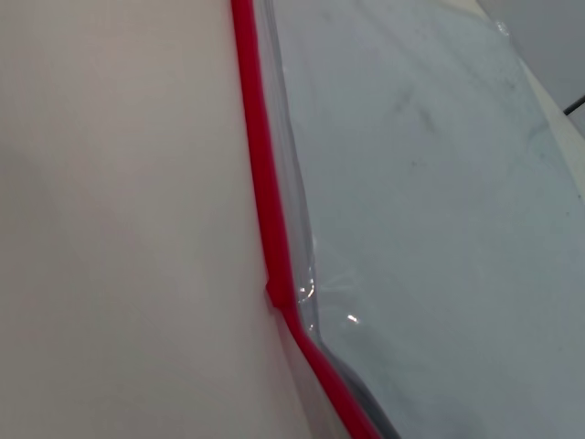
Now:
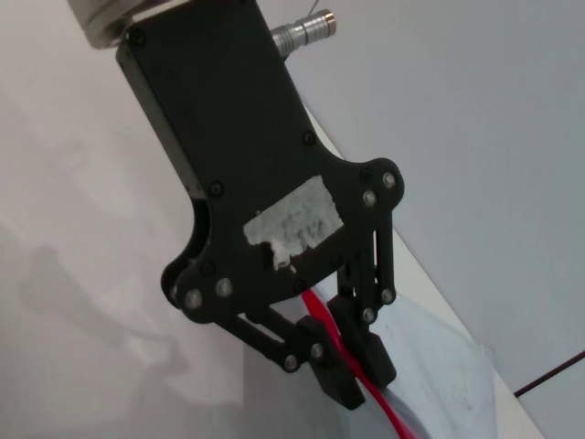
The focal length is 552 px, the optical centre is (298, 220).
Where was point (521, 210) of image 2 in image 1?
out of view
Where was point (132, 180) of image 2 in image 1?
out of view
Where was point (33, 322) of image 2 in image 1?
out of view
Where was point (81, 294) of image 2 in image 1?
out of view
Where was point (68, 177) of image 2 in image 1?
out of view
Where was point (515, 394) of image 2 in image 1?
[565, 112]
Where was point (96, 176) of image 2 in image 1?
out of view
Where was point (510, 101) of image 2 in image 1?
out of view
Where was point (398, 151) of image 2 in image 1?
out of view
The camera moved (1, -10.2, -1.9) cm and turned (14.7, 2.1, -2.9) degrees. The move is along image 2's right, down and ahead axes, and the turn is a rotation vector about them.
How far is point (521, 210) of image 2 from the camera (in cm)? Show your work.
Match in image 1: out of view, so can't triangulate
Depth by eye ≈ 41.9 cm
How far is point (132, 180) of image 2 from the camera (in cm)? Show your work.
Match in image 1: out of view, so can't triangulate
Depth by eye ≈ 34.7 cm
